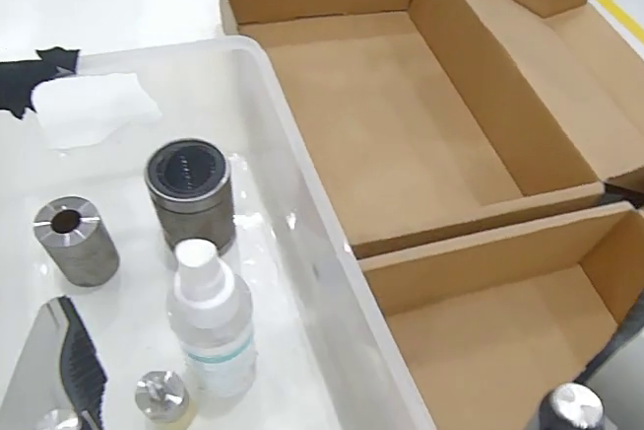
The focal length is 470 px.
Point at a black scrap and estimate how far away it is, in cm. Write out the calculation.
Location: (10, 82)
Edges: (19, 60), (30, 110)
Apparent size = sqrt((30 - 19)^2 + (110 - 60)^2) = 51 px
Physical size ≈ 3.0 cm
Depth = focal length * physical size / apparent size = 470 * 3.0 / 51 = 27.6 cm
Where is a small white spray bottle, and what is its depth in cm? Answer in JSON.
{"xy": [211, 322], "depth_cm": 20.9}
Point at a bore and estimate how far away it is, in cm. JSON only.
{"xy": [68, 221], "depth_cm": 29.5}
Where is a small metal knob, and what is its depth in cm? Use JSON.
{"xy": [161, 398], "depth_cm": 25.0}
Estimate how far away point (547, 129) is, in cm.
36.4
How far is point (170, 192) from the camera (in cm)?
28.1
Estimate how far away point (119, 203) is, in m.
0.356
